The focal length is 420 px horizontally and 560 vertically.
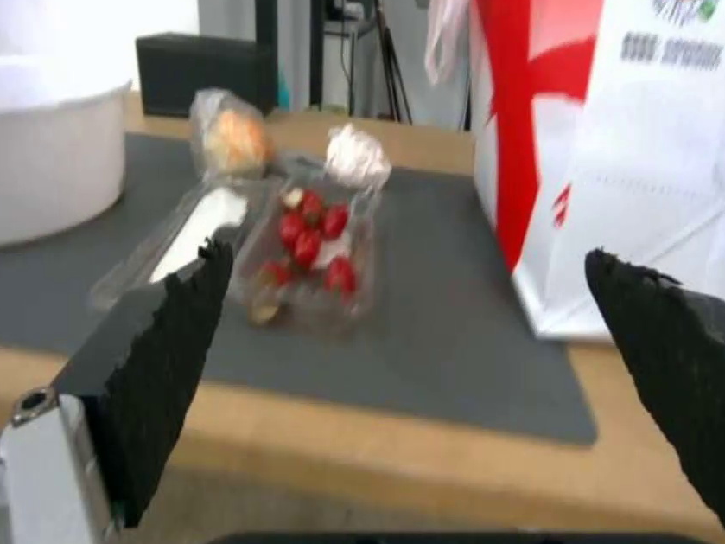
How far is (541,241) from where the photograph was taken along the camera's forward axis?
1.038 ft

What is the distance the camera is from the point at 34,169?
1.244ft

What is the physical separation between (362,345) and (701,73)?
0.872 feet

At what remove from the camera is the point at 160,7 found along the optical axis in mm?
820

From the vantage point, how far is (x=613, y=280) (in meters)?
0.109

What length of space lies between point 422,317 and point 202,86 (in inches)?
21.90

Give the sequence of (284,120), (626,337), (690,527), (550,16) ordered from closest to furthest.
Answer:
(626,337)
(690,527)
(550,16)
(284,120)

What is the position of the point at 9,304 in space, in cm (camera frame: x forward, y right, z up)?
(33.0, -27.3, -1.9)

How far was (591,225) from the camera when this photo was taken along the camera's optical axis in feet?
0.974

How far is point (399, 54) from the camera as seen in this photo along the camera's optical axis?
286.5 cm

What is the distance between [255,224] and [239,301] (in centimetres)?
9.7

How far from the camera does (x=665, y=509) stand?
23.7 cm

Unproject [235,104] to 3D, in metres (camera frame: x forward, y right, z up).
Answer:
(0.540, -0.163, 0.162)

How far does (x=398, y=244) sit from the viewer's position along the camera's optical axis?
44.6cm

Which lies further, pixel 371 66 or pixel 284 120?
pixel 371 66

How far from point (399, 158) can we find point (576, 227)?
38.5 cm

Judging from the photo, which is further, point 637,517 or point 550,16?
point 550,16

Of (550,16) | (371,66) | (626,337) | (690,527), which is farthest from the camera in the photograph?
(371,66)

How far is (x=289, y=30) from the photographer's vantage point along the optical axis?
54.27 inches

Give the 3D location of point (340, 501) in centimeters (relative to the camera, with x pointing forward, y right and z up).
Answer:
(25.9, -1.3, -10.5)

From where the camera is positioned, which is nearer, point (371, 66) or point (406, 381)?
point (406, 381)

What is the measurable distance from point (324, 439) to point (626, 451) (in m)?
0.193

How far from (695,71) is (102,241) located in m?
0.493
